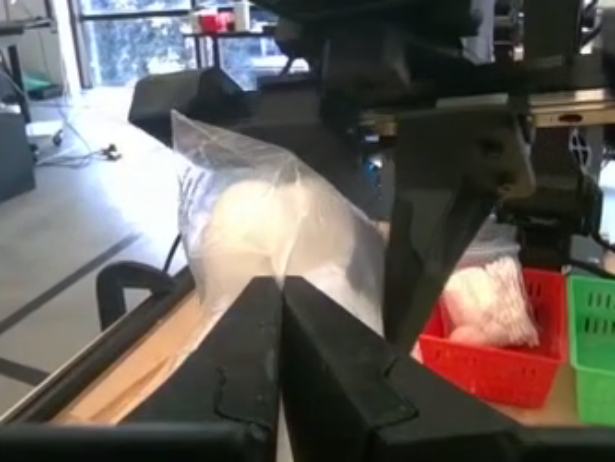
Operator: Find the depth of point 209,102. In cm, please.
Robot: I'd say 19.6 cm.
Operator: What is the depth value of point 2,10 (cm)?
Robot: 447.2 cm.
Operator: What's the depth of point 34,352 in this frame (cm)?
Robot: That's 210.2 cm.
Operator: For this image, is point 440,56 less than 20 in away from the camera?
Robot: Yes.
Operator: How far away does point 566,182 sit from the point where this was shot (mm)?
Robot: It's 563 mm away.
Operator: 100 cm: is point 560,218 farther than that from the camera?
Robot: No.
